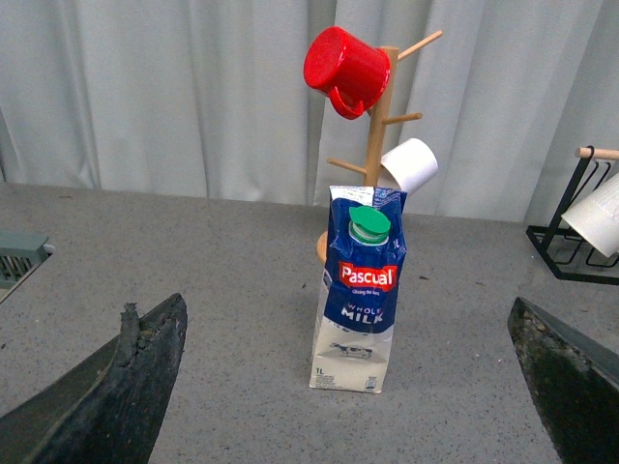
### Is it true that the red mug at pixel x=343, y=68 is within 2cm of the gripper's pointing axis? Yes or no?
No.

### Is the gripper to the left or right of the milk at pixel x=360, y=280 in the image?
Left.

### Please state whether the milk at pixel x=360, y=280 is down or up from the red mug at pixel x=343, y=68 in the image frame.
Down.

